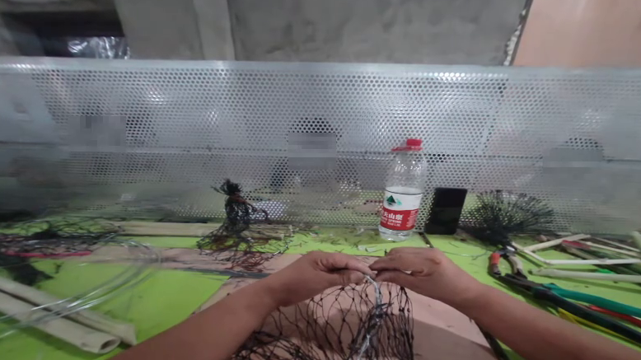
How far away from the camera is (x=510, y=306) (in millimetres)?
229

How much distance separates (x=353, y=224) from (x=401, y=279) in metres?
0.475

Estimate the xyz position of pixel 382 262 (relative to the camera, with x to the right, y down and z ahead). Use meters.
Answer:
(0.074, 0.130, 0.287)

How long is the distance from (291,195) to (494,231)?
2.673 feet

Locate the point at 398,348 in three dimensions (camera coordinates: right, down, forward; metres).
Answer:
(0.093, 0.269, 0.257)

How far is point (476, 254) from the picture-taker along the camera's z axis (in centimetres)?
53.8

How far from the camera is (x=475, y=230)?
653 millimetres

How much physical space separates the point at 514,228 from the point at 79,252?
42.72 inches

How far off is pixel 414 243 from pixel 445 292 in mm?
384

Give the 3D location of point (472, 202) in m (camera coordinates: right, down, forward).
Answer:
(0.405, 0.075, 0.657)

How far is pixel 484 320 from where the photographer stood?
23.7cm

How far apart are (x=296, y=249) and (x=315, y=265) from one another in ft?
1.002

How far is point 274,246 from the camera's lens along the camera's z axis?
0.607 metres

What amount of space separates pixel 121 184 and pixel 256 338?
123.2 cm

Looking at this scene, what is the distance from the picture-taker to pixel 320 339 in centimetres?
28.2

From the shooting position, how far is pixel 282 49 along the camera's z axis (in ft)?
7.636

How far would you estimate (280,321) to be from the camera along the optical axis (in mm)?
316

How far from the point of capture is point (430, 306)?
350mm
